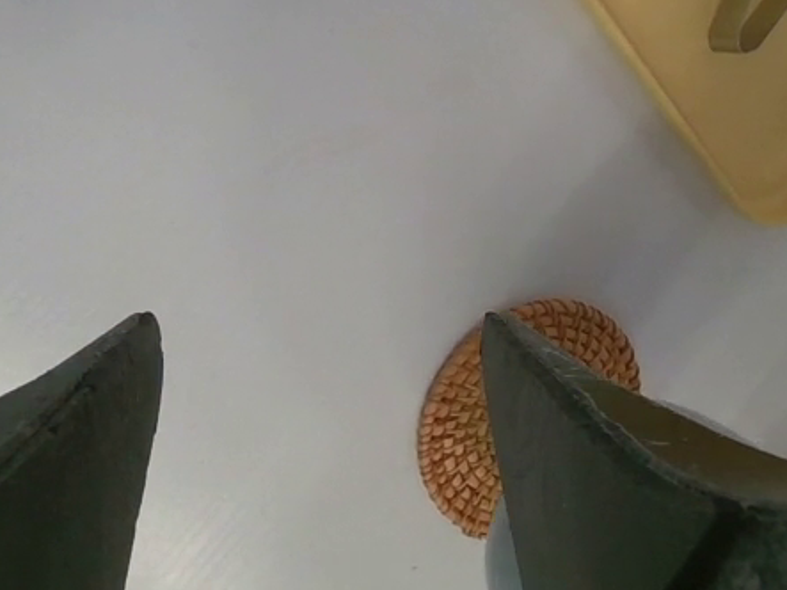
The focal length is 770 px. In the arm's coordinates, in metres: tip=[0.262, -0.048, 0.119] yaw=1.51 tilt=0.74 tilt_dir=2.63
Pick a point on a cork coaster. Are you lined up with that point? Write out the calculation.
Cork coaster: pixel (459, 464)
Going straight down, the gripper lands at: (199, 223)
Error right in the picture ≈ 0.101 m
Error up in the picture ≈ -0.108 m
Picture right, in the arm's axes = (cos(yaw), sin(yaw)) = (cos(1.51), sin(1.51)) = (0.061, 0.998)
Picture up, in the arm's axes = (-sin(yaw), cos(yaw)) = (-0.998, 0.061)
Move = error right × picture right + error up × picture up = 0.101 × (0.061, 0.998) + (-0.108) × (-0.998, 0.061) = (0.114, 0.094) m
Target = tip + move = (0.262, -0.048) + (0.114, 0.094) = (0.376, 0.046) m
Length of the move = √(0.114² + 0.094²) = 0.148 m
Lined up (within 0.02 m)? 0.148 ≥ 0.02, so no
